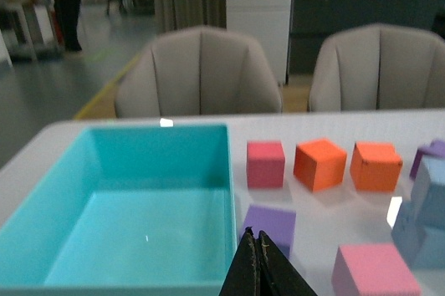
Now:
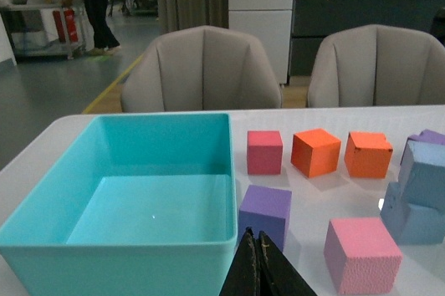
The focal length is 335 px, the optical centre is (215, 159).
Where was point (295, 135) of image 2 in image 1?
[298, 147]
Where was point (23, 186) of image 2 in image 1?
[8, 202]
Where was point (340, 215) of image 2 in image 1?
[347, 235]
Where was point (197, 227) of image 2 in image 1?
[194, 249]
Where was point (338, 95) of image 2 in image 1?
[340, 98]
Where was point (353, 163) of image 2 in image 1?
[360, 176]
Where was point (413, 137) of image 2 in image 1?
[425, 149]
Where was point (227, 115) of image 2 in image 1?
[225, 126]
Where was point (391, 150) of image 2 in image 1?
[400, 163]
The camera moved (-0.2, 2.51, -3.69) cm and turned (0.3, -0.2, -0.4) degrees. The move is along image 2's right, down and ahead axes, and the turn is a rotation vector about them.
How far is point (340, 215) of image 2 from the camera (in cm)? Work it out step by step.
In image 1: (347, 235)
Lens distortion: small
Corrected for the turn = (347, 235) rotated by (-0.3, 0.2, 0.4) degrees = (348, 238)
Shift in y = 238 - 215 = 23 px
Pixels from centre = 238 - 159 = 79 px
Depth = (focal length * move down - pixels from centre * move ahead) / shift = (335 * 2.51 - 79 * (-3.69)) / 23 = (840.85 - (-291.51)) / 23 = 1132.36 / 23 = 49.2 cm
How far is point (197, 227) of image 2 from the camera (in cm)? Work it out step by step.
In image 1: (194, 249)
Lens distortion: small
Corrected for the turn = (194, 249) rotated by (-0.3, 0.2, 0.4) degrees = (195, 251)
Shift in y = 251 - 227 = 24 px
Pixels from centre = 251 - 159 = 92 px
Depth = (focal length * move down - pixels from centre * move ahead) / shift = (335 * 2.51 - 92 * (-3.69)) / 24 = (840.85 - (-339.48)) / 24 = 1180.33 / 24 = 49.2 cm
